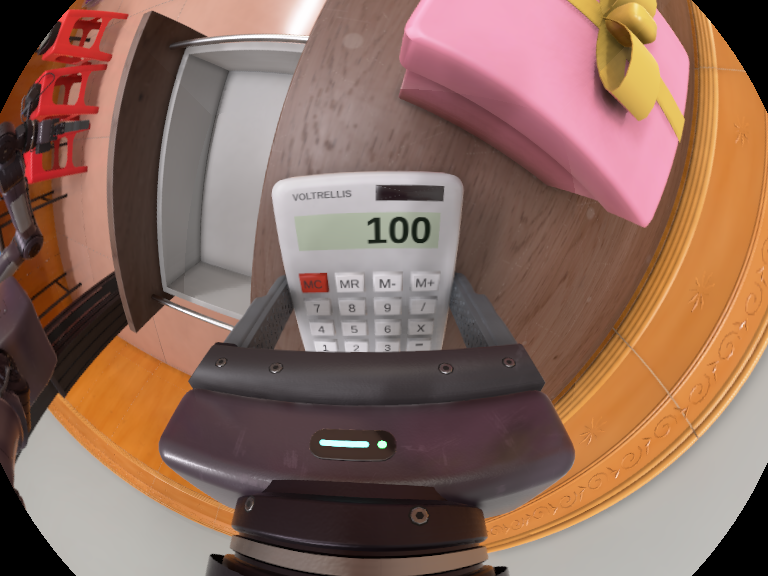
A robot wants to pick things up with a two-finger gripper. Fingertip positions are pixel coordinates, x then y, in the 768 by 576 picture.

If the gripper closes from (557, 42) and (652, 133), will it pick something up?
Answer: Yes

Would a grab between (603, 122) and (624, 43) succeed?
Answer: No

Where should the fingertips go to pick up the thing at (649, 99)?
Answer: [[555, 16], [655, 134]]

